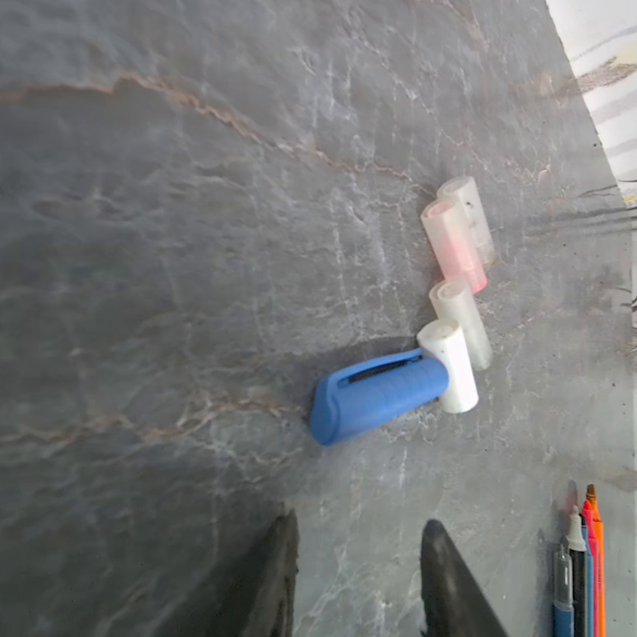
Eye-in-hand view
wrist-cam vertical offset from the tool axis to the blue pen cap: 2.0 cm up.
lateral move to align with the blue pen cap: 0.3 cm right.
fingers to the blue pen cap forward along the gripper's pointing direction: 2.4 cm.
